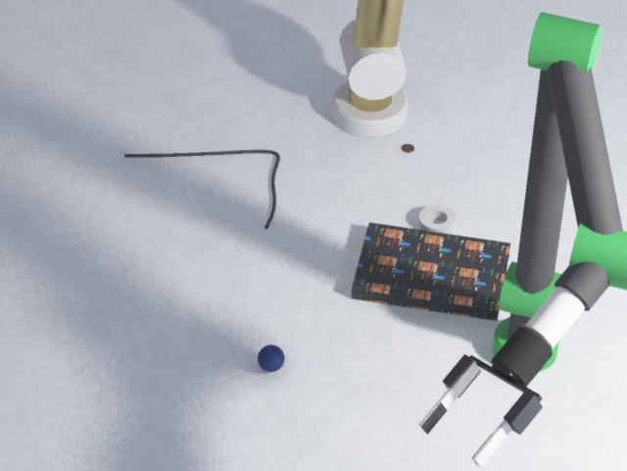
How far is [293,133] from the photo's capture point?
135.05 inches

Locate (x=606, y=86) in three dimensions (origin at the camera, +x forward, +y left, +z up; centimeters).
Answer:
(354.6, -50.0, 25.3)

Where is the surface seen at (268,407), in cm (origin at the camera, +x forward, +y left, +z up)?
(297.0, 6.4, -24.6)

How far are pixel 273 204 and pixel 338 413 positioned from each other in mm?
454

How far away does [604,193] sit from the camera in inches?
103.68

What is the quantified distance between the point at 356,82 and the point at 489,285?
0.435 metres

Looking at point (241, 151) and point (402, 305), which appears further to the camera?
point (241, 151)

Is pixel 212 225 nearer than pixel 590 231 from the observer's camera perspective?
No

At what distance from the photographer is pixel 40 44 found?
3594mm

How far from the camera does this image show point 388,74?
3.355 metres

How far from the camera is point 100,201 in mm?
3292

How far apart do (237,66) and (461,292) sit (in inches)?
26.65

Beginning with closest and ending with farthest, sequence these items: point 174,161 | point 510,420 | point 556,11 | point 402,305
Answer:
1. point 510,420
2. point 402,305
3. point 174,161
4. point 556,11

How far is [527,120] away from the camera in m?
3.473

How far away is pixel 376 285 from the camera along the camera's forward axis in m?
3.132

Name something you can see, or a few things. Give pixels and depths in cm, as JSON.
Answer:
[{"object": "book", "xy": [431, 271], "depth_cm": 315.8}]

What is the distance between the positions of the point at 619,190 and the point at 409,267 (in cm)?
40.9

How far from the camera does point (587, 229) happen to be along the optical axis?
2.631 metres
